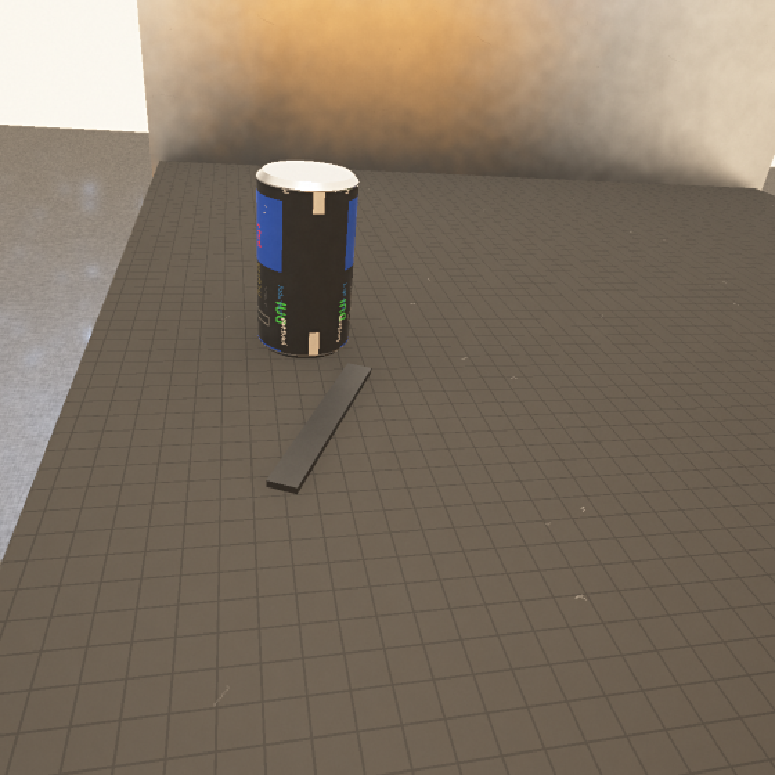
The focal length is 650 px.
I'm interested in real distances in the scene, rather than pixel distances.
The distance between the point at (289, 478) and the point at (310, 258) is 15.2 cm.
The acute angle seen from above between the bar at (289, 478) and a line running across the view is 75°.
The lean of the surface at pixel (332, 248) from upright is 0°.
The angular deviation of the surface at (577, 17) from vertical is 0°.
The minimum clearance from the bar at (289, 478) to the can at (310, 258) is 1.8 cm.
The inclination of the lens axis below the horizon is 31°.
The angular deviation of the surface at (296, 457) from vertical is 90°.
